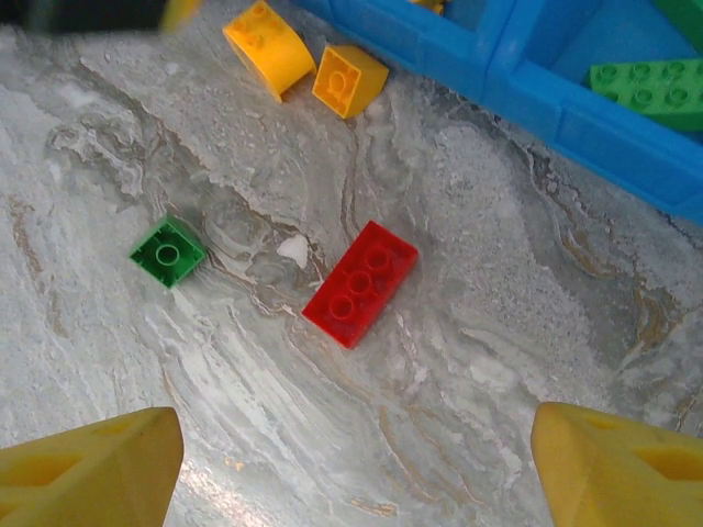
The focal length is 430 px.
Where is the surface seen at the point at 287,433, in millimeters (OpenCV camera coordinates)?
(-37, 94, 238)

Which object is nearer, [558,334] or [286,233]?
[558,334]

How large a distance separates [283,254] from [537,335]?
15.2 centimetres

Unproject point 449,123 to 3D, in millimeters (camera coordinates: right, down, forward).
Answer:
(60, -88, 267)

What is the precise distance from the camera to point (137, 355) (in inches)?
10.48

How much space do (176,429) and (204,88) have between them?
28.1 centimetres

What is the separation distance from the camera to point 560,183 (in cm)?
24.4

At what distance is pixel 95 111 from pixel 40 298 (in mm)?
145

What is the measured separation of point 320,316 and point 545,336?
120 millimetres

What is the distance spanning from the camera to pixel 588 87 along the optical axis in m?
0.239

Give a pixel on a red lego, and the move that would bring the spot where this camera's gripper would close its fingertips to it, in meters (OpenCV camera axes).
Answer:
(361,281), offset (0.004, -0.026, 0.137)

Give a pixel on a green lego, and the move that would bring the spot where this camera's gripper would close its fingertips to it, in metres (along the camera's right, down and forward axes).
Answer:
(168, 250), offset (-0.115, -0.044, 0.170)

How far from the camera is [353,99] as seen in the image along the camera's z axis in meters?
0.264

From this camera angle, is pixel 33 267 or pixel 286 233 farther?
pixel 33 267

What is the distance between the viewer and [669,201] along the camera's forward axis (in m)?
0.202

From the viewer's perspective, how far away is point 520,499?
0.209 m

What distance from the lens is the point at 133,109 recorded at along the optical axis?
31.7 centimetres

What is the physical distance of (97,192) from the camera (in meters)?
0.304

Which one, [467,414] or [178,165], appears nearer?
[467,414]
